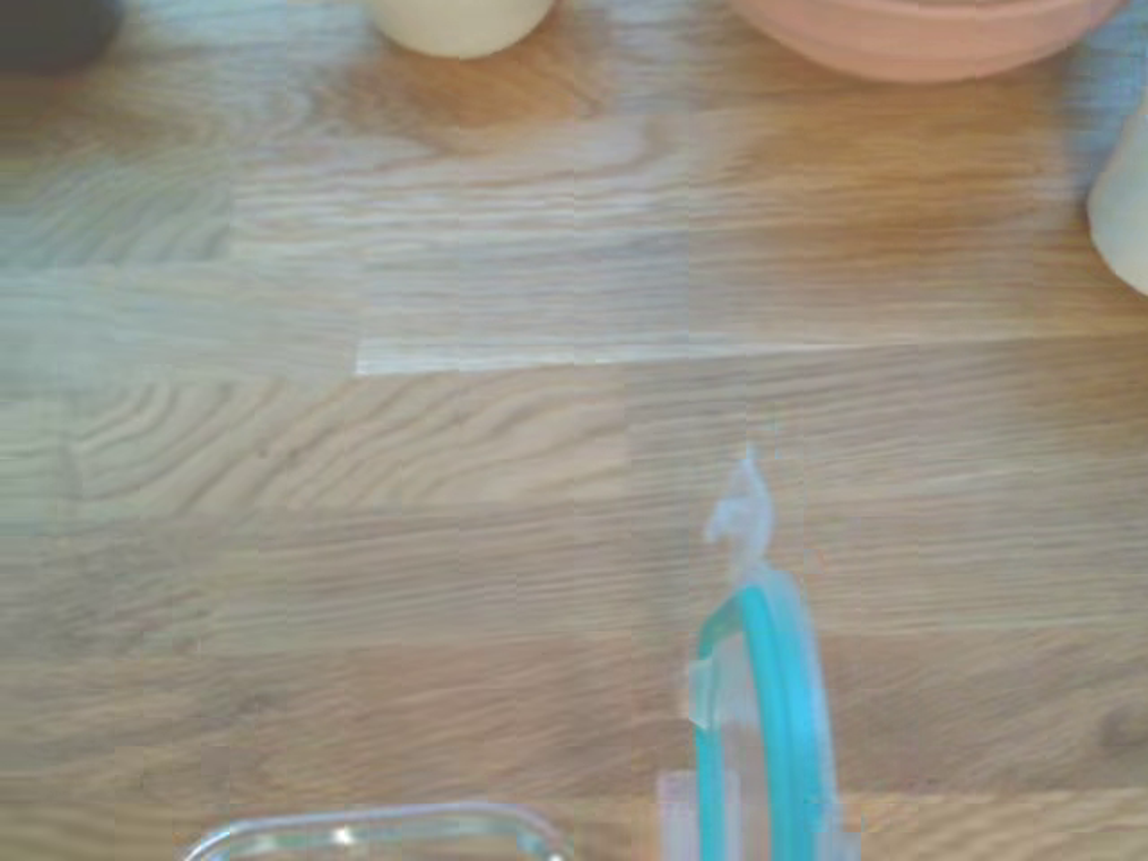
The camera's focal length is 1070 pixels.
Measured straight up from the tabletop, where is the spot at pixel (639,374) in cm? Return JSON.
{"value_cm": 0.0}

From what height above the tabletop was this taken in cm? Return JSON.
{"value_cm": 36.7}

